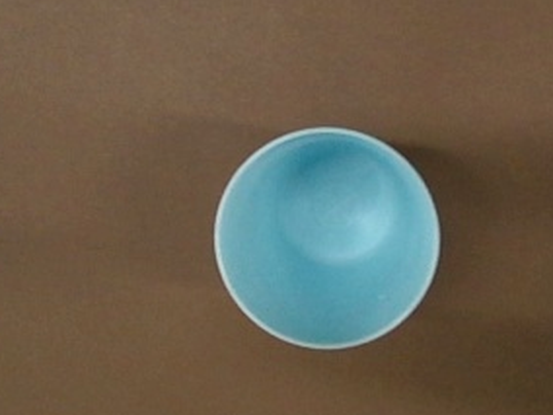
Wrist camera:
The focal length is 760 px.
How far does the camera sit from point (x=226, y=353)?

0.358 meters.

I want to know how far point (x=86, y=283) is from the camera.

0.361 meters.

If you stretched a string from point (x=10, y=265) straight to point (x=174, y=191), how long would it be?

0.085 meters.

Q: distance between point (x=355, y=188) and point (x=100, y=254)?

0.122 meters.

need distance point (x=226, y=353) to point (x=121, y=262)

0.064 meters.

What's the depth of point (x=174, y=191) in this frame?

0.350 meters.

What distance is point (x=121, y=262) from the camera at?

0.357 meters.

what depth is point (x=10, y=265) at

0.364 meters.

